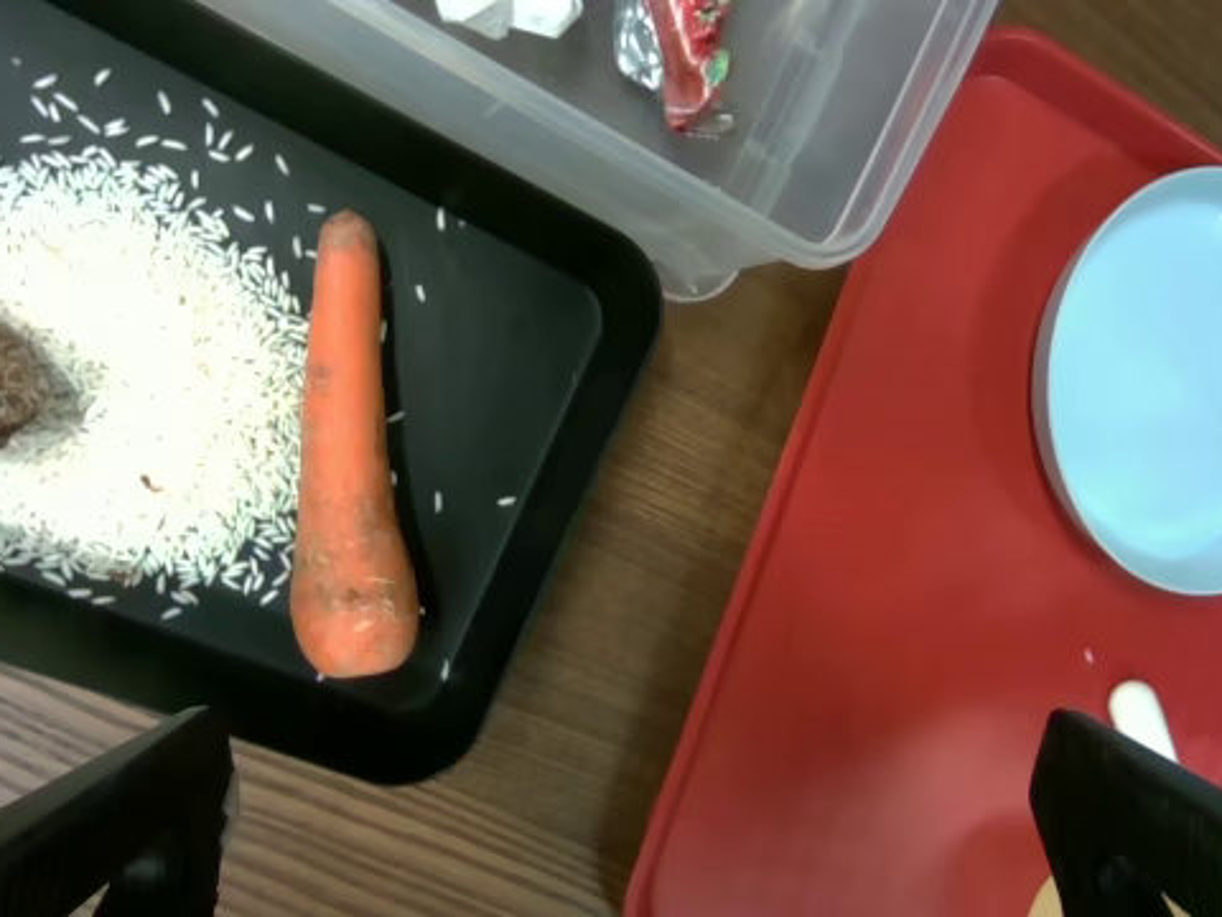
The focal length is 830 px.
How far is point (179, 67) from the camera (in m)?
0.256
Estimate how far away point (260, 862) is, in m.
0.280
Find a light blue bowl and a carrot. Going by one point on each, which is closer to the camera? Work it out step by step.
Light blue bowl: at (1202, 352), depth: about 37.7 cm
Carrot: at (352, 610), depth: about 24.5 cm
Compare the depths: 24.5 < 37.7
Closer: carrot
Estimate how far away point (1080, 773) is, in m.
0.086
